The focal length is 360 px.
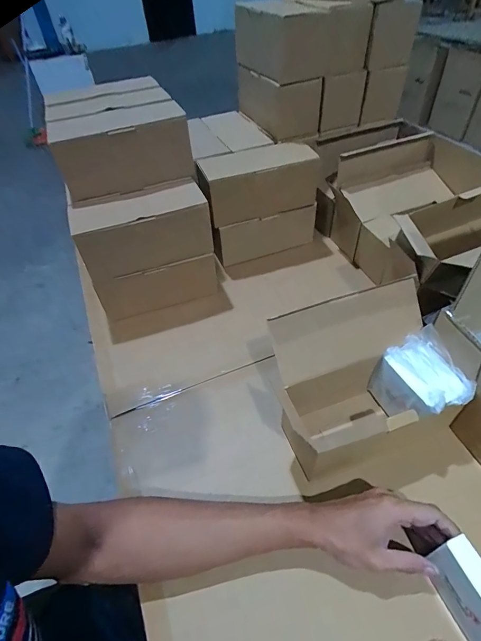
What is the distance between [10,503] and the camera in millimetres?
291

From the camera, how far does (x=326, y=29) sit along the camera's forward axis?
2.048 feet

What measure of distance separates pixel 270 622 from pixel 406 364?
1.084 ft

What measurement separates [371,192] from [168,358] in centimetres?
52.1

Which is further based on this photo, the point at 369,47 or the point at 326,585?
the point at 369,47

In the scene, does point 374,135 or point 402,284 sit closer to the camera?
point 402,284

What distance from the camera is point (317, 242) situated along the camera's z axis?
0.816 meters

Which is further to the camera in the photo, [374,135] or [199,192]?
[374,135]

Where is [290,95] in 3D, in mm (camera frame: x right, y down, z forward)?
(127, -569, 902)

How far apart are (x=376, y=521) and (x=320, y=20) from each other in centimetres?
75.7

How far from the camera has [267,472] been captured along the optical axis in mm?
480

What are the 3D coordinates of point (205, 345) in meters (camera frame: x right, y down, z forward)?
(-0.060, 0.042, 0.611)

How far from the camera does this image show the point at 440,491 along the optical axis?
450 mm

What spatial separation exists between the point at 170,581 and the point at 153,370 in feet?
0.948

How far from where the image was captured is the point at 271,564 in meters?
0.400

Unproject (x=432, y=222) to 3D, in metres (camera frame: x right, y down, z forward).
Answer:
(0.322, -0.165, 0.598)

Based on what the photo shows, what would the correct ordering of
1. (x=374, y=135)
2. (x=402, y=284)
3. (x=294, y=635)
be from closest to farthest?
1. (x=294, y=635)
2. (x=402, y=284)
3. (x=374, y=135)

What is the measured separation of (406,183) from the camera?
2.385 ft

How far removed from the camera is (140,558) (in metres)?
0.367

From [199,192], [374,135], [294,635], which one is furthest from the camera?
[374,135]

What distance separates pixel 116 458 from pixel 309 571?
287mm

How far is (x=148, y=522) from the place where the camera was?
0.374 m
